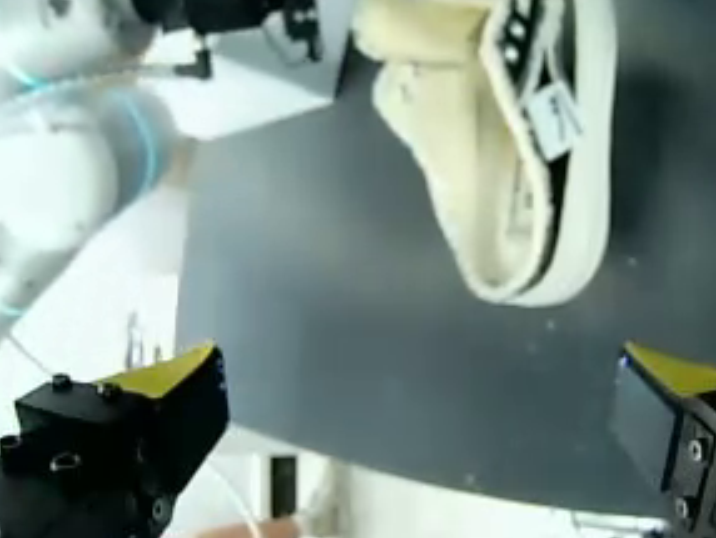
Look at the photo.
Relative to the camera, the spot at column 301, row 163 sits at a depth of 21.9 in.
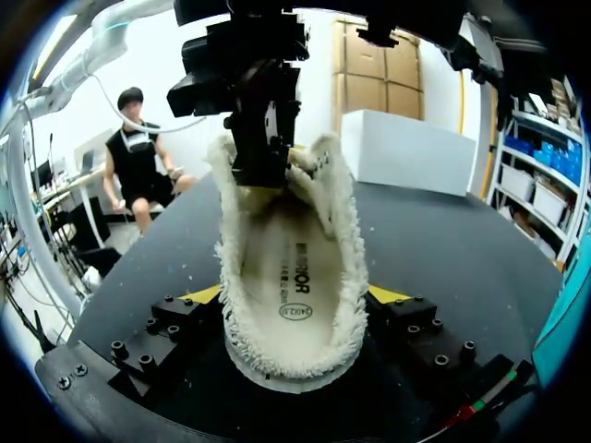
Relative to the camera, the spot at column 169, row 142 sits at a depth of 57.9 in.
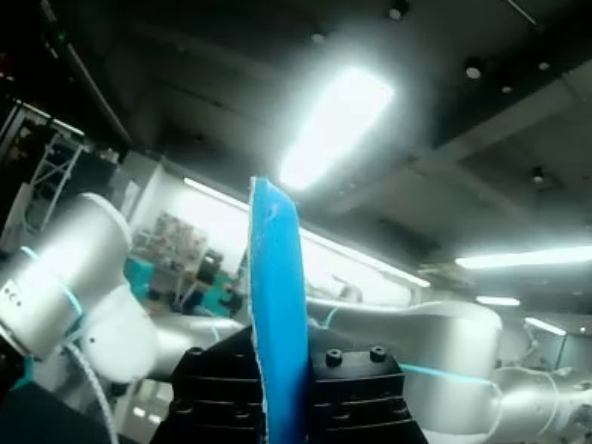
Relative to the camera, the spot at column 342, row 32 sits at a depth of 92.1 in.
